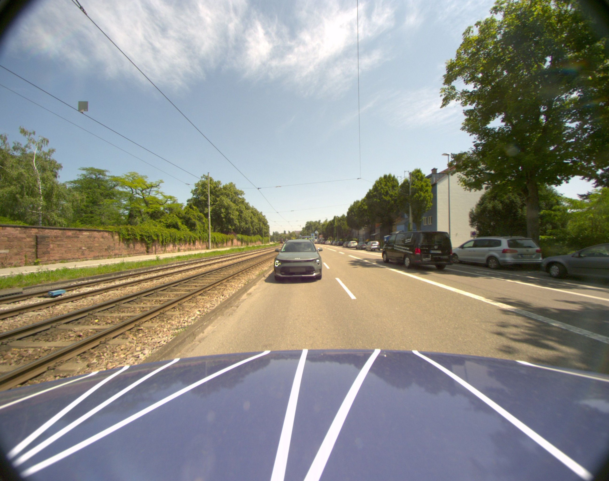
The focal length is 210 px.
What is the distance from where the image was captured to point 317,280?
869cm

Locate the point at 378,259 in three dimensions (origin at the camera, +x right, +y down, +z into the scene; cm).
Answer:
(573, 131, 1688)

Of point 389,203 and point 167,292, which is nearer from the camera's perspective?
point 167,292

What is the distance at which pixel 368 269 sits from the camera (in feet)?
36.7

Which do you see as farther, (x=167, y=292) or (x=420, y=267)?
(x=420, y=267)

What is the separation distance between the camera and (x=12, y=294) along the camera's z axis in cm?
631

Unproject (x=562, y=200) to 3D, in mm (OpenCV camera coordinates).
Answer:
(17038, -2793, 14170)

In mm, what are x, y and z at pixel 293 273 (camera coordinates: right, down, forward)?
(-436, 1059, 7457)

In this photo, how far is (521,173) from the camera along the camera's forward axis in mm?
12475

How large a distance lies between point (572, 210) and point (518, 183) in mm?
5523

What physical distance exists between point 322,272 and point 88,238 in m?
15.8

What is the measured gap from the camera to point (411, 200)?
92.5 feet

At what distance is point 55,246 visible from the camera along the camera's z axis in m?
12.3

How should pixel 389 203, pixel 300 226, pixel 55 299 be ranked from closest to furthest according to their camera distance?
pixel 55 299 < pixel 389 203 < pixel 300 226

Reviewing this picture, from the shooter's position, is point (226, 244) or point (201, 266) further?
point (226, 244)

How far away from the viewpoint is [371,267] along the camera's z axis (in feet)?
40.1

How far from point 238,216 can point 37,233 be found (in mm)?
38814

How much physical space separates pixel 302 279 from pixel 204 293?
12.0ft

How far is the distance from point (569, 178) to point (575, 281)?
21.1 ft

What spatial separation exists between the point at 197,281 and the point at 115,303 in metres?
3.14

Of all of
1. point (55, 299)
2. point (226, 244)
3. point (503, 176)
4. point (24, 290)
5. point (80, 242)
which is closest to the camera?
point (55, 299)

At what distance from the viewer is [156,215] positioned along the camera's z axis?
41.4 metres

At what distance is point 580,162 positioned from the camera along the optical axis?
10.4m
